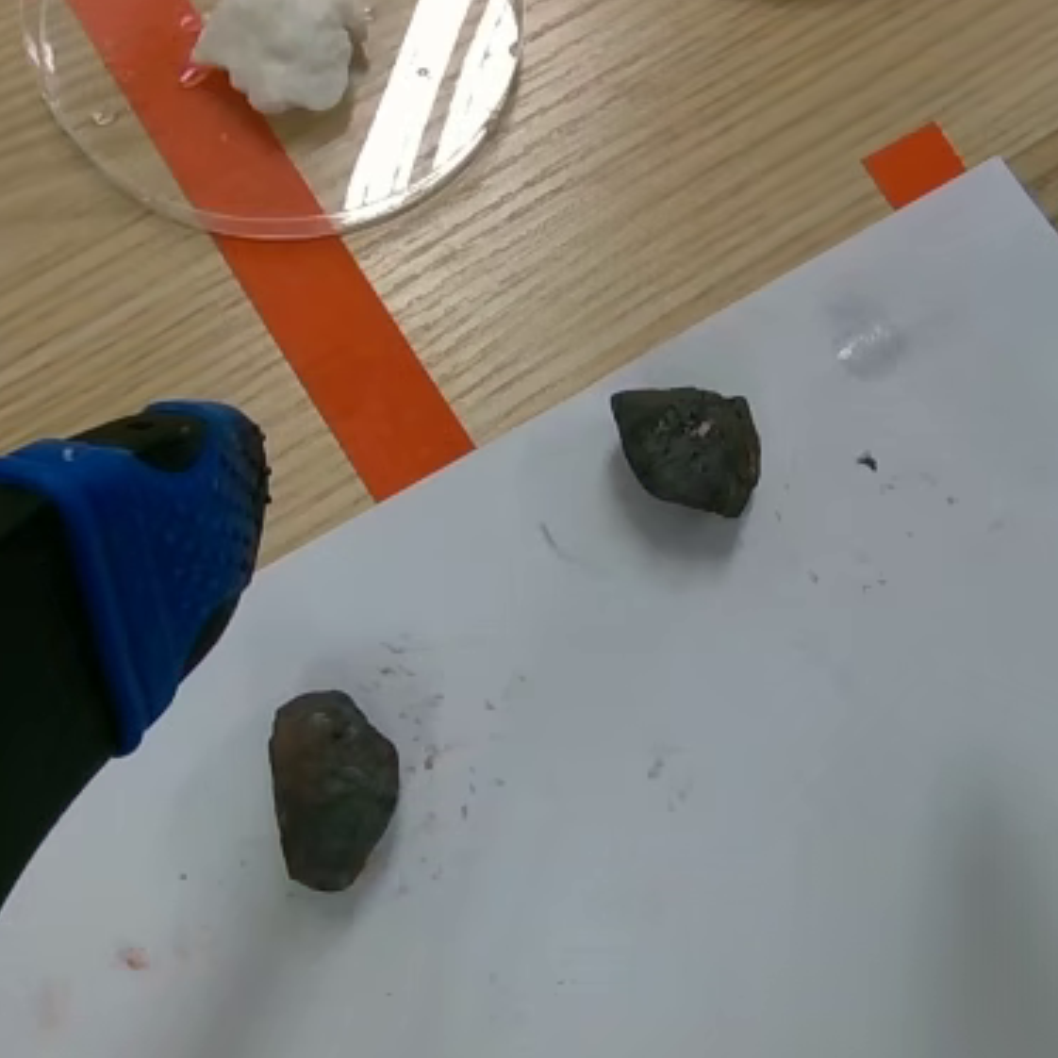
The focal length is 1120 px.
Would a gripper starting at the right edge of the image have less or more risk of hitting the dark mineral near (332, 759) than one at the left edge?
Answer:
Less.
If this photo were flipped left-to-right, on which side would the dark mineral appear, left or right?
Answer:
Right.
